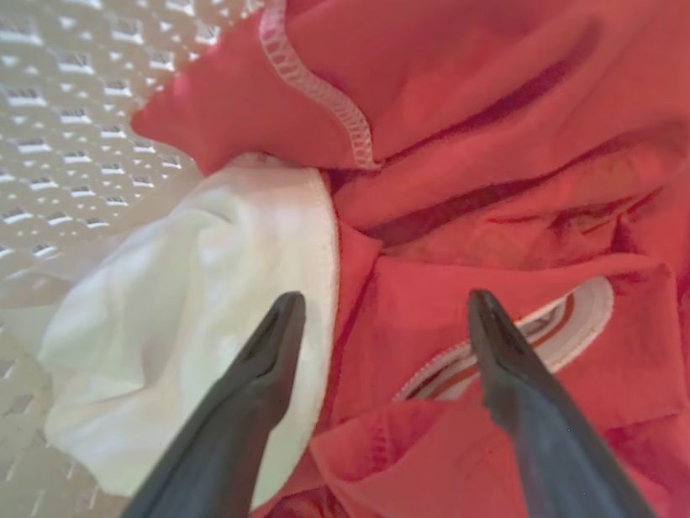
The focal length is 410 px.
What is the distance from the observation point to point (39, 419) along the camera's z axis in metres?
0.143

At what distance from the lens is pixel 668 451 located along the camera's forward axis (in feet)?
0.355

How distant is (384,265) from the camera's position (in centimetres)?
12.9

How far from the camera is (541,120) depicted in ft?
0.329

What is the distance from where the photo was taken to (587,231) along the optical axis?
0.389ft

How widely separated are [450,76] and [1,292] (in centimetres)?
13.6

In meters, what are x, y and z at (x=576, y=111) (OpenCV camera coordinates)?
(0.060, -0.038, 0.099)

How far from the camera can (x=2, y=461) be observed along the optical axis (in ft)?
0.426

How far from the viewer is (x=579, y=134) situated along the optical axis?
0.102m

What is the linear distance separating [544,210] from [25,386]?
0.166 meters

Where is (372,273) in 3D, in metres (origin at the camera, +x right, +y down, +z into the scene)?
(0.009, 0.005, 0.128)

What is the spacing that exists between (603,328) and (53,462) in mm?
183

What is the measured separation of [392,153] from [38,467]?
14.8cm

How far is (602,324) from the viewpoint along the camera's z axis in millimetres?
121

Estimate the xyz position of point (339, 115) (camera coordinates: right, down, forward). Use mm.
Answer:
(-2, -40, 116)

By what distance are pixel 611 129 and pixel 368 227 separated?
7.4 centimetres

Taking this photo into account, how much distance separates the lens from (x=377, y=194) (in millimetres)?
123

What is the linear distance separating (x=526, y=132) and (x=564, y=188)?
20 mm
